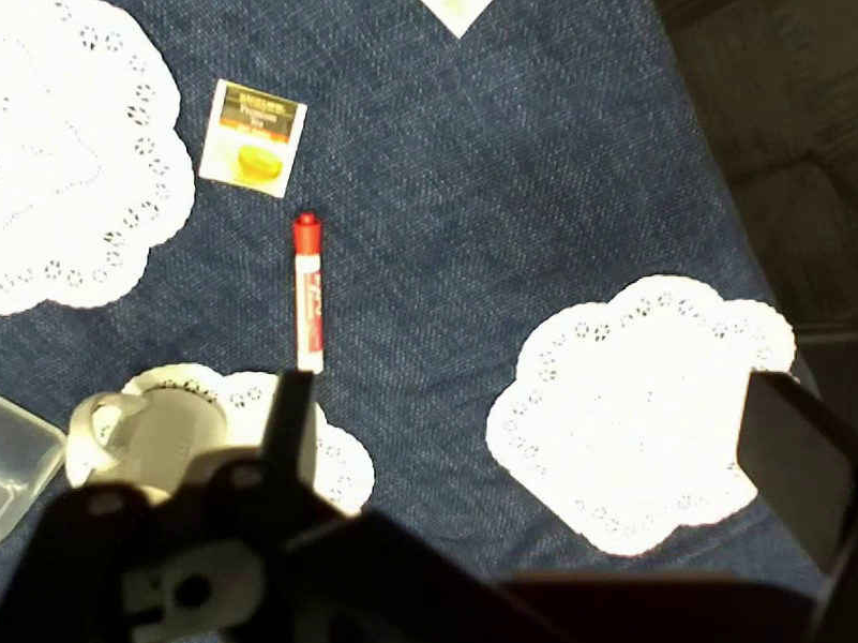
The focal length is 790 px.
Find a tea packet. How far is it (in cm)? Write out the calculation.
Position in the image: (253, 138)
Edge pixels: (238, 186), (263, 92)
Size in the image = sqrt((263 - 238)^2 + (186 - 92)^2) = 97 px
Actual size ≈ 6.4 cm
Distance = focal length * actual size / size in the image = 790 * 6.4 / 97 = 52.1 cm
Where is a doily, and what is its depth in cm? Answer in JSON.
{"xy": [347, 466], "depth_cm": 63.2}
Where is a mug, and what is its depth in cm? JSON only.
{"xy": [169, 437], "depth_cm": 52.8}
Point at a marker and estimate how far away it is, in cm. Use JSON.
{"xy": [309, 296], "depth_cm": 55.1}
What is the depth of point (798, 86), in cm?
132.0
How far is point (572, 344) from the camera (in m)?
0.593
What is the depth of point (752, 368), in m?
0.612
